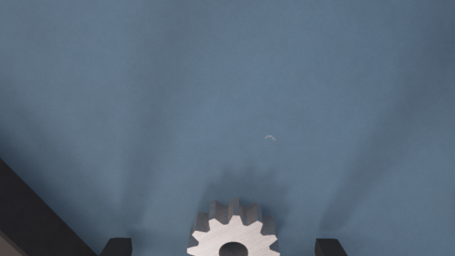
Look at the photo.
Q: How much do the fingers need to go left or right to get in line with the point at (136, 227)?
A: left 1.3 inches
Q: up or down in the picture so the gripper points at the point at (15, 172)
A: up
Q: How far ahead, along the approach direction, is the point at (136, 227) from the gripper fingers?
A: 0.2 inches
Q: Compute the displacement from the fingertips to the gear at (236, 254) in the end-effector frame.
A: right 0.2 inches, then down 0.2 inches, then back 0.0 inches
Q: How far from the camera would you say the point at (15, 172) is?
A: 5.0 inches
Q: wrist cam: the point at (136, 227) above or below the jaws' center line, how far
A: up 0.1 inches
